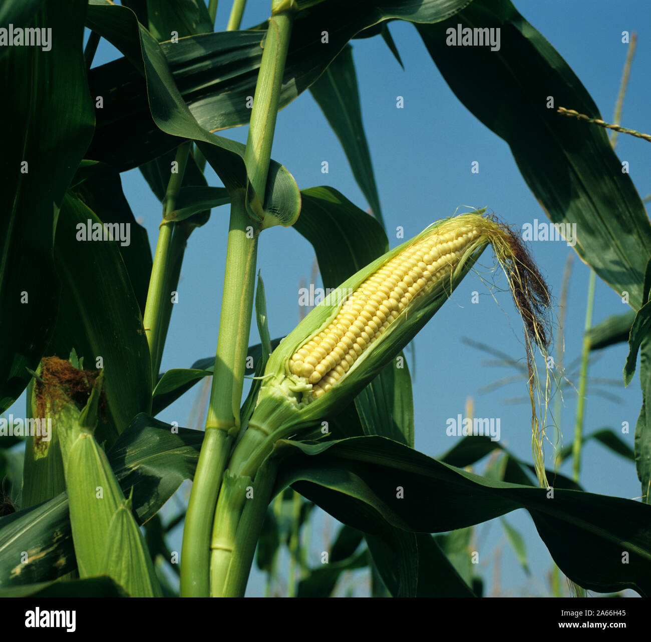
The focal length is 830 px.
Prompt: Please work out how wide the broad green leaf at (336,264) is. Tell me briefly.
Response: About 6.9 centimetres.

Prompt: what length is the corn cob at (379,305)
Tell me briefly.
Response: Around 17.1 centimetres, longest side.

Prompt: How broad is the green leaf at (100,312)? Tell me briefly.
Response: 6.5 centimetres or so.

